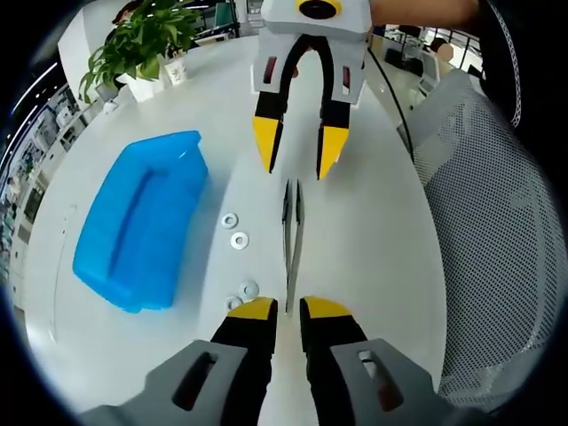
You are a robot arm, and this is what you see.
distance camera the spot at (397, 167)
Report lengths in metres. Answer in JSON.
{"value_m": 0.197}
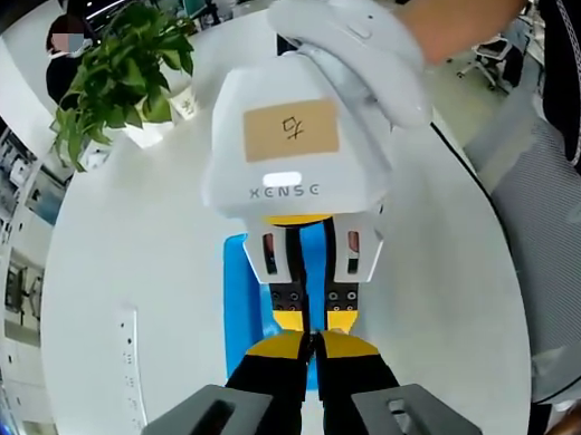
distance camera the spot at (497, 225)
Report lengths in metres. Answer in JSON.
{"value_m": 0.237}
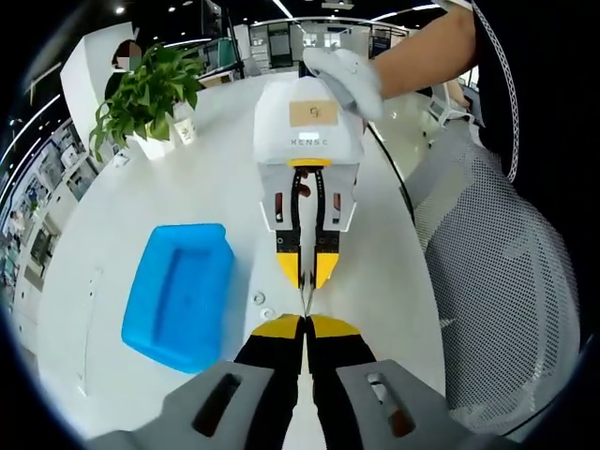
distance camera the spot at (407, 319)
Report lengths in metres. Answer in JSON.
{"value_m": 0.183}
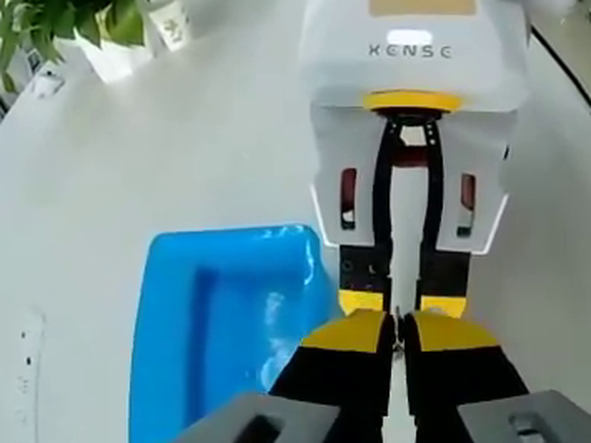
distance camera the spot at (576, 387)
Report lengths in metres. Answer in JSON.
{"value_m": 0.149}
